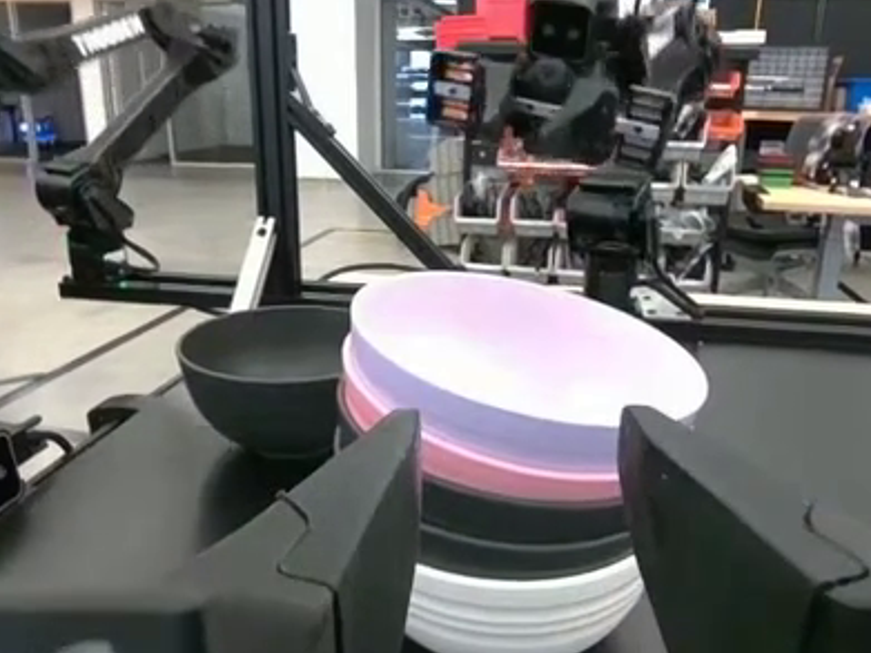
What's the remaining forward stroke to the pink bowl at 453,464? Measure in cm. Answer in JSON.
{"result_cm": 12.2}
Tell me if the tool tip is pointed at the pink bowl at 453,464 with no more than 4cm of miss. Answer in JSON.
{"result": false}
